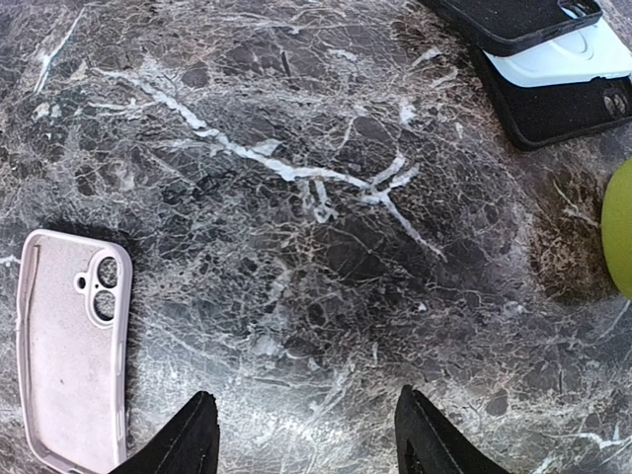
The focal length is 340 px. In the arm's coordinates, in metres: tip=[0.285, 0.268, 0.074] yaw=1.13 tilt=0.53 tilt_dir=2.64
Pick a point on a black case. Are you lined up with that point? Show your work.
Black case: pixel (504, 27)
Where the gripper would land: (304, 356)
Offset right in the image ~ 0.107 m
Offset up in the image ~ 0.169 m
Image right, in the arm's axes = (cos(yaw), sin(yaw)) = (cos(1.13), sin(1.13)) = (0.427, 0.904)
Image up, in the arm's axes = (-sin(yaw), cos(yaw)) = (-0.904, 0.427)
Move = offset right * image right + offset up * image up = 0.107 * (0.427, 0.904) + 0.169 * (-0.904, 0.427) = (-0.107, 0.169) m
Target = tip + move = (0.285, 0.268) + (-0.107, 0.169) = (0.178, 0.437) m
Distance to move = sqrt((-0.107)**2 + 0.169**2) = 0.200 m
Lined up (within 0.02 m)? 0.200 >= 0.02, so no
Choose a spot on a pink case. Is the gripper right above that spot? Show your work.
Pink case: pixel (71, 353)
Where the gripper would land: (304, 356)
Offset right in the image ~ -0.130 m
Offset up in the image ~ -0.007 m
Image right, in the arm's axes = (cos(yaw), sin(yaw)) = (cos(1.13), sin(1.13)) = (0.427, 0.904)
Image up, in the arm's axes = (-sin(yaw), cos(yaw)) = (-0.904, 0.427)
Move = offset right * image right + offset up * image up = -0.130 * (0.427, 0.904) + (-0.007) * (-0.904, 0.427) = (-0.049, -0.121) m
Target = tip + move = (0.285, 0.268) + (-0.049, -0.121) = (0.236, 0.147) m
Distance to move = sqrt((-0.049)**2 + (-0.121)**2) = 0.131 m
Lined up (within 0.02 m)? 0.131 >= 0.02, so no
